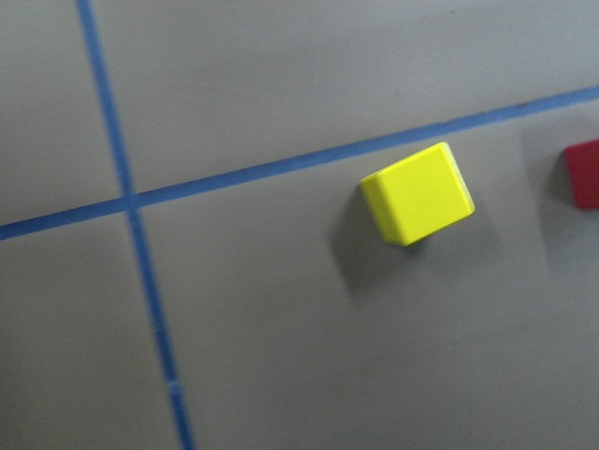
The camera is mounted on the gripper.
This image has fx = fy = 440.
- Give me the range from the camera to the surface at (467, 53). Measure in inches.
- Roughly 12.7 in from the viewpoint.
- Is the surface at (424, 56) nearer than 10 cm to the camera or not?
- No.
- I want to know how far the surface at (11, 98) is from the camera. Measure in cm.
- Depth: 30.1 cm.
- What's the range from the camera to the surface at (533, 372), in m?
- Roughly 0.331 m.
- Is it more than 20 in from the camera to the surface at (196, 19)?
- No.
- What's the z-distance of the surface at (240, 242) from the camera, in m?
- Looks like 0.314 m.
